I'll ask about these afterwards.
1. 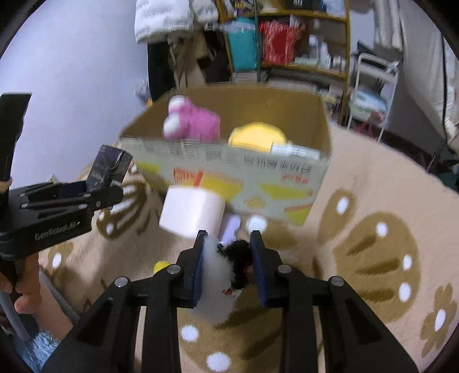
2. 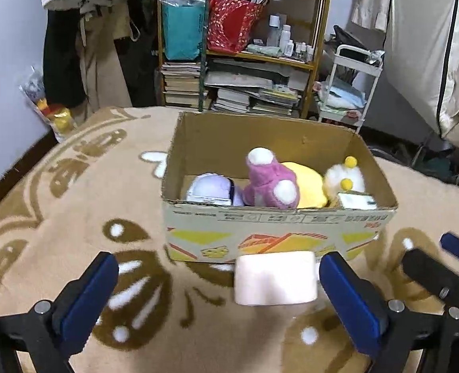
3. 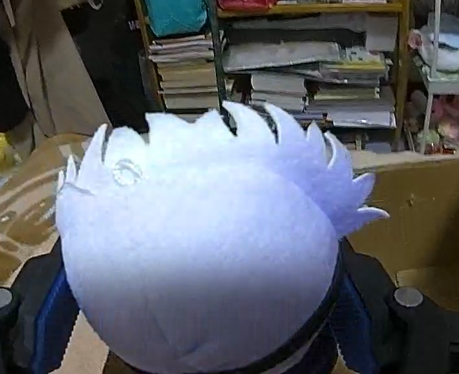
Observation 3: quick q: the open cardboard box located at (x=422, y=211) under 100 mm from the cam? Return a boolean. false
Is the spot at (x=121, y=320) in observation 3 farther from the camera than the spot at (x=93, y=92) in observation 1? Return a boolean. false
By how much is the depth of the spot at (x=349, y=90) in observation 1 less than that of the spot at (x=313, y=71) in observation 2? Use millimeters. 279 mm
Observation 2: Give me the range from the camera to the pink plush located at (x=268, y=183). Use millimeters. 212 mm
